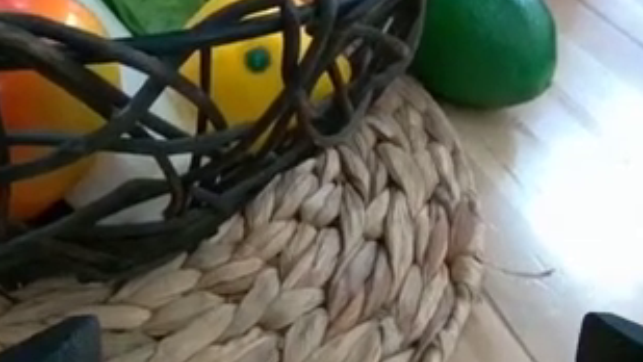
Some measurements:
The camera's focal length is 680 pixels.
3D distance between pixel (171, 308) and the lime at (485, 34) ... 19.1 cm
3D distance between pixel (614, 306) and pixel (515, 115) ... 12.3 cm
3D distance between pixel (448, 236) and pixel (429, 88) ... 10.7 cm
3D distance between pixel (402, 308) and pixel (433, 194) ... 6.2 cm
pixel (433, 194) or pixel (429, 88) in front ... Pixel (433, 194)
the lime at (485, 34) range from camera ... 31.1 cm
